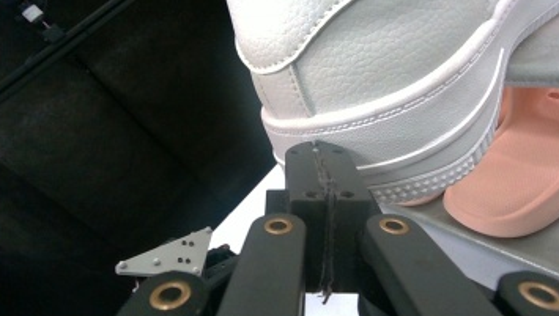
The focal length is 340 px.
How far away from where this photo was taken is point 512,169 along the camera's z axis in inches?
11.70

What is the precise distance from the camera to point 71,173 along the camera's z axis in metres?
1.098

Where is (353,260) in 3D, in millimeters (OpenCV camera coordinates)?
(18, 25, 82)

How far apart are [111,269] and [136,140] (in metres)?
0.470

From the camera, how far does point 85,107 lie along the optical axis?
1.081 m

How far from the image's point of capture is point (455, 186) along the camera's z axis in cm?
31.9

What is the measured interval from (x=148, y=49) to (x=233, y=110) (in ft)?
1.239

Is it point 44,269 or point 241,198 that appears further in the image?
point 241,198

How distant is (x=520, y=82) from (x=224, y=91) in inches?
47.95

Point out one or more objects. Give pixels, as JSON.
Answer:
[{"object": "white sneaker", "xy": [377, 49]}]

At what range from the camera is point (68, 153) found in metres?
1.081

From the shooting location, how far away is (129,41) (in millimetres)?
1098

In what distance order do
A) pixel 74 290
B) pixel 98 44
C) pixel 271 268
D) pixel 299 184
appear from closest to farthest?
pixel 271 268 → pixel 299 184 → pixel 98 44 → pixel 74 290

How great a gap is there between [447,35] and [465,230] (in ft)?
0.884

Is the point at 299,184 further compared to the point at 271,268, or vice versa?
the point at 299,184

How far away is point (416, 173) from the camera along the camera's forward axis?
122 mm

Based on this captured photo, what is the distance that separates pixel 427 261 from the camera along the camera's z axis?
2.38 inches

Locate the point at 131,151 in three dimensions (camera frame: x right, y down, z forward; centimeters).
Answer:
(-51.3, -2.2, 118.9)
